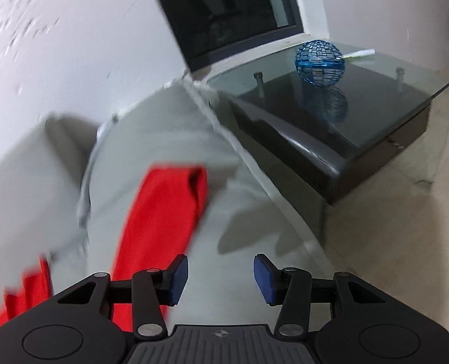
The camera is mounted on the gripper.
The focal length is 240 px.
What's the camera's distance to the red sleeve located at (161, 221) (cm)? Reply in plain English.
Roughly 24.2 centimetres from the viewpoint.
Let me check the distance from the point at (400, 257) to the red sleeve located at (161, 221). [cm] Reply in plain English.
Straight line: 65.5 centimetres.
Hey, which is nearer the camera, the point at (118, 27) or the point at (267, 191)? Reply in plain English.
The point at (267, 191), by the look of it.
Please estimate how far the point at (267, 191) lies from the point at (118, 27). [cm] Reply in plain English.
52.9 centimetres
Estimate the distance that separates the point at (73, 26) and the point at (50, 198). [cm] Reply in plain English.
40.5 centimetres
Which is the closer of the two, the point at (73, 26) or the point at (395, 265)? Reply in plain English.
The point at (73, 26) is nearer the lens.
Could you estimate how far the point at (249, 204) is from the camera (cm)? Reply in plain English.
Around 23.3 centimetres.
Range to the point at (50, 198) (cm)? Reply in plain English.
I'd say 42.0 centimetres.
